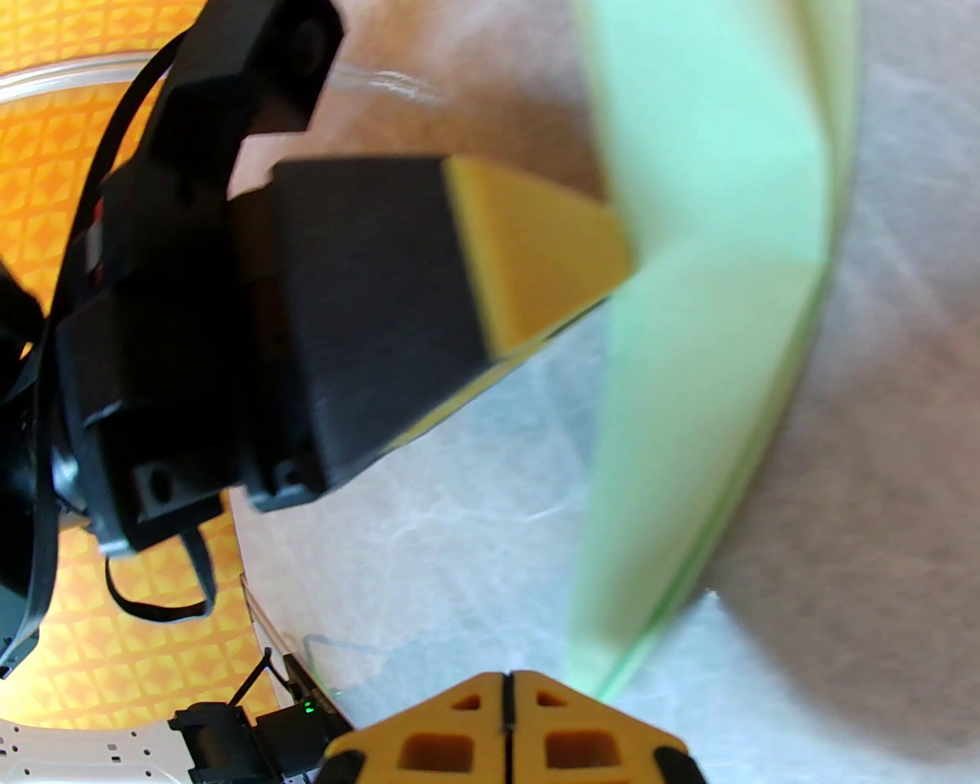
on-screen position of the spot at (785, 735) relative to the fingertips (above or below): below
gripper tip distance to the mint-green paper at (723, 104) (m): 0.118
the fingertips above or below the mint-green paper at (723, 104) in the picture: below
